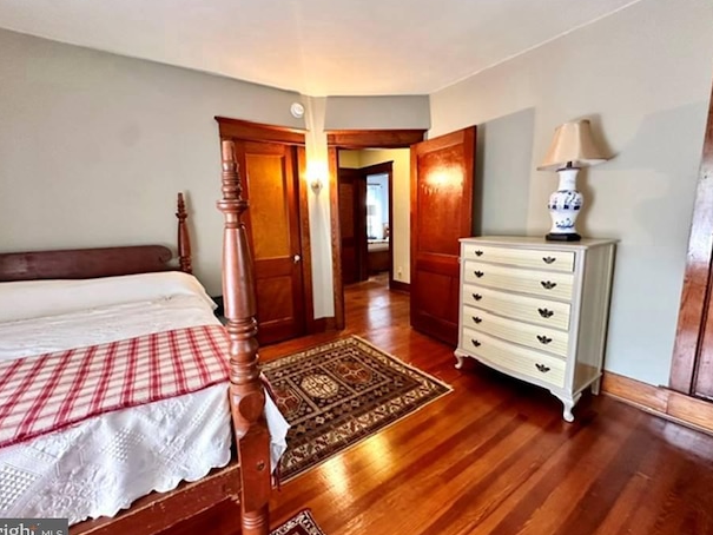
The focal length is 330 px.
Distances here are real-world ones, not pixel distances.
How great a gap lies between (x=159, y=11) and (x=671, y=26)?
292 centimetres

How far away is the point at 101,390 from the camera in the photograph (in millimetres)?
1009

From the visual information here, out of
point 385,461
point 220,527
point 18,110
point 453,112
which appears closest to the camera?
point 220,527

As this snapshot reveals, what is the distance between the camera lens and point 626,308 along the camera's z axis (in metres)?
2.17

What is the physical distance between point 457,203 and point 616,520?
2.24 metres

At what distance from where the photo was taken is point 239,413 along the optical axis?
103cm

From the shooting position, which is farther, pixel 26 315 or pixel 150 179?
pixel 150 179

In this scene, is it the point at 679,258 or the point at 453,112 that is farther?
the point at 453,112

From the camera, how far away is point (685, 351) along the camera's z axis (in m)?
1.94

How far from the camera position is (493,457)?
172cm

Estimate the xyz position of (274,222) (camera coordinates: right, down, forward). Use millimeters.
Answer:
(-817, -451, 3222)

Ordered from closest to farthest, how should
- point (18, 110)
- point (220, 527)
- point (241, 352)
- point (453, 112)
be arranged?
point (241, 352)
point (220, 527)
point (18, 110)
point (453, 112)

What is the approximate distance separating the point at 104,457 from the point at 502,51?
10.7ft

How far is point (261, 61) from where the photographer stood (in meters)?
2.52

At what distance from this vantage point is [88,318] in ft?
5.81

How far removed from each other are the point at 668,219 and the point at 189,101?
136 inches

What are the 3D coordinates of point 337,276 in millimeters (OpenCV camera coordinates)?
(-208, 96, 3610)

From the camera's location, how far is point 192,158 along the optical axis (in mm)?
2696

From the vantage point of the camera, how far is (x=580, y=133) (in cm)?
204

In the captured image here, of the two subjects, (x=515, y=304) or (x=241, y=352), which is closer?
(x=241, y=352)

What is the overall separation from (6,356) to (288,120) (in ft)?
8.78

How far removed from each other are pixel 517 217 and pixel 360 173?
11.5 feet

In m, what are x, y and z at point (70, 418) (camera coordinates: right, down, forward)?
(-0.77, 0.41, 0.87)
